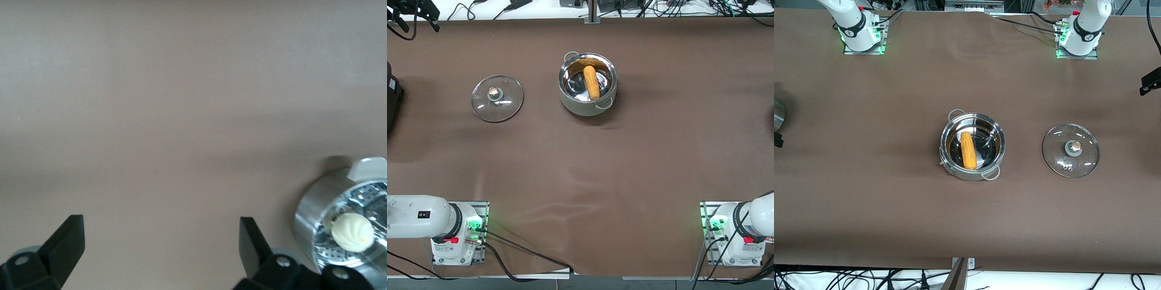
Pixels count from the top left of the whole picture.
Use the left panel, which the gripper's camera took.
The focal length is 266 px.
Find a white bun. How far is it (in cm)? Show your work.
Location: (352, 232)
Edge pixels: (338, 244), (366, 219)
Span in the image = √((366 - 338)² + (244 - 219)²) = 38 px
True span ≈ 7.8 cm
Distance from the camera = focal length · true span / span in the image = 266 · 7.8 / 38 = 54.6 cm
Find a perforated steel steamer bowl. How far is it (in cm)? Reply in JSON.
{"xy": [318, 221], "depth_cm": 48.5}
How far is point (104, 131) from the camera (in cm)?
51.8
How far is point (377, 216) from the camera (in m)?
0.573
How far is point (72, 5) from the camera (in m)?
0.476
